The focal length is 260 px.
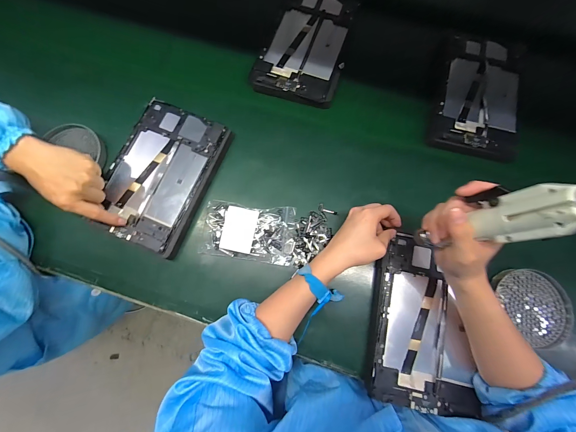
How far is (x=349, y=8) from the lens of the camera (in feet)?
1.676

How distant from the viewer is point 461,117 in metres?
0.467

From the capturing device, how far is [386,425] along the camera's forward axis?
10.08 inches

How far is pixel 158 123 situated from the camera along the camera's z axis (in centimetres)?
45.8

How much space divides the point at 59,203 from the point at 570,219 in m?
0.542

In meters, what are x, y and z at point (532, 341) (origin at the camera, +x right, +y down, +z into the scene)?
(0.365, 0.188, 0.387)

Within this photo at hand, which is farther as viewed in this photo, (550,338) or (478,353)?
(550,338)

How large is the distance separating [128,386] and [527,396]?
4.238 feet

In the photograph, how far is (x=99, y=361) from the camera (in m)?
1.050

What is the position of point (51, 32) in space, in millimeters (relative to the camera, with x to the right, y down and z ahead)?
(-551, -428, 603)

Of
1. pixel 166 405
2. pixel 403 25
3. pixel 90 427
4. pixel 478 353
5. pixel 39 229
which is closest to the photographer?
pixel 166 405

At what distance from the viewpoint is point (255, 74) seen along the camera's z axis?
48.8 centimetres

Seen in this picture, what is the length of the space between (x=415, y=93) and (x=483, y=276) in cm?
37.8

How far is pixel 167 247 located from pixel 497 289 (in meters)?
0.523

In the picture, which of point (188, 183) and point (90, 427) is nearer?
point (188, 183)

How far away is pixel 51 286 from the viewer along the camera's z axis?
0.574 m

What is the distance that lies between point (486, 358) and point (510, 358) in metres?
0.027

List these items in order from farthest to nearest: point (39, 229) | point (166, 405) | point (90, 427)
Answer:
point (90, 427)
point (39, 229)
point (166, 405)

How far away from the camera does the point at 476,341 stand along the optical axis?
13.27 inches

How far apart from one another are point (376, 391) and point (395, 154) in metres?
0.378

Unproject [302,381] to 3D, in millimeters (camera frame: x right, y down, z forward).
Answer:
(21, 250, 392)

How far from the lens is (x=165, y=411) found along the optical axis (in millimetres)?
309
